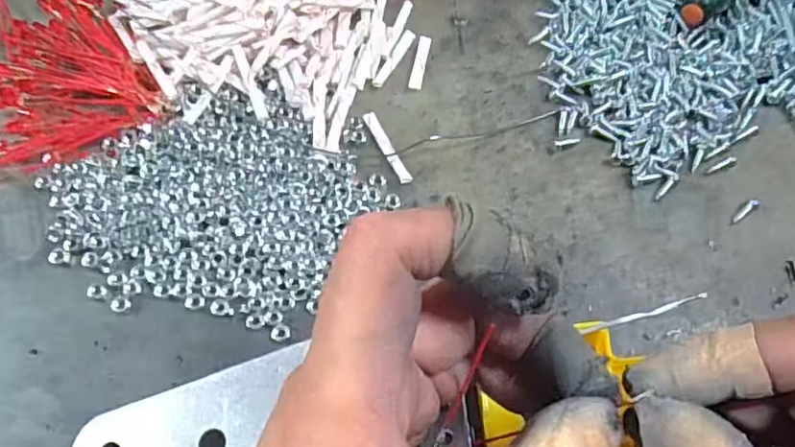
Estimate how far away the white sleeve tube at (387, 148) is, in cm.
27.5
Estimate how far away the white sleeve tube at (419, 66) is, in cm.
29.5
